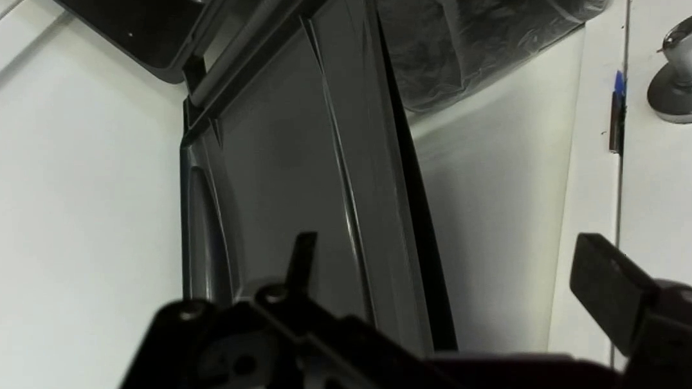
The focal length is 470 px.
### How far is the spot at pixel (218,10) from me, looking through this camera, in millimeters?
678 millimeters

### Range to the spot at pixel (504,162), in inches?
23.1 inches

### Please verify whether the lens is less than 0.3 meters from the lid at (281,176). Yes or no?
No

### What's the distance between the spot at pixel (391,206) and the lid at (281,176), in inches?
8.4 inches

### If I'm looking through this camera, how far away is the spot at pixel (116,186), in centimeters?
77.4 centimeters

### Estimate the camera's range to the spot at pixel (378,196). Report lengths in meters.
0.389 meters

